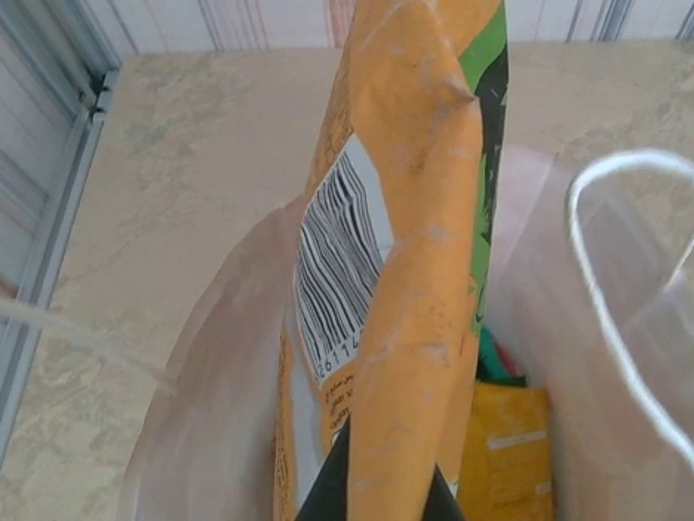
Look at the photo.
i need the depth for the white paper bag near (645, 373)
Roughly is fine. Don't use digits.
Two hundred twenty-five millimetres
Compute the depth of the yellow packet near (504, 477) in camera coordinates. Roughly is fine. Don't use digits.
Two hundred ninety-three millimetres
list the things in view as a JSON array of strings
["orange packet with barcode", "yellow packet", "green and red item", "pale bag", "white cord handle", "beige mottled surface", "metal rail", "gripper fingertips"]
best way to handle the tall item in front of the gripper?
Grip gently, lift straight up.
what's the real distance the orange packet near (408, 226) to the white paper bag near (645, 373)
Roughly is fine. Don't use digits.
One hundred seventy-nine millimetres
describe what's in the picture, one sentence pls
An orange packet with a barcode stands upright at the gripper's dark fingertips, over an open pale bag with other colourful items inside, on a beige mottled surface.
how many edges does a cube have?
A cube has 12 edges.
